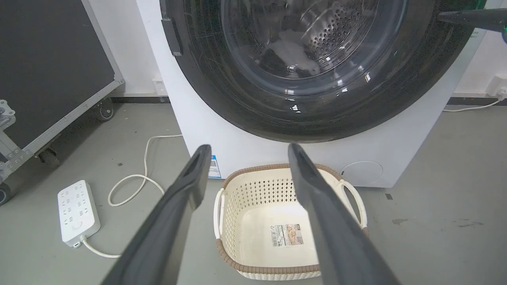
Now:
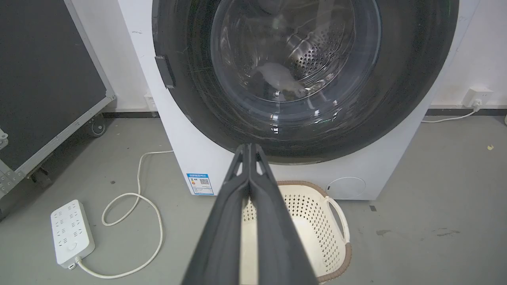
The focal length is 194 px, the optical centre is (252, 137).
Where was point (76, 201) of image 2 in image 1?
[83, 181]
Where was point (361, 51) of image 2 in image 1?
[387, 15]
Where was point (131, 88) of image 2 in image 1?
[139, 72]
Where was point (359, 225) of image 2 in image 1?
[373, 213]
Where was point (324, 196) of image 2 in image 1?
[338, 180]
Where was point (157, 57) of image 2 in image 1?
[163, 19]
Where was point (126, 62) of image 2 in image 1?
[135, 45]
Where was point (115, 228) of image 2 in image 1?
[121, 209]
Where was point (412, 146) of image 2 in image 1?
[431, 134]
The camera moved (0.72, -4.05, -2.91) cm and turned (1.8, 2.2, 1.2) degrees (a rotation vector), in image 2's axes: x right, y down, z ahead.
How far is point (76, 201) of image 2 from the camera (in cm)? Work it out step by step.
In image 1: (83, 181)
Lens distortion: too large to triangulate
Depth by eye ≈ 69.6 cm
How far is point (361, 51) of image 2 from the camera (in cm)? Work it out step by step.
In image 1: (387, 15)
Lens distortion: too large to triangulate
Depth by eye ≈ 36.9 cm
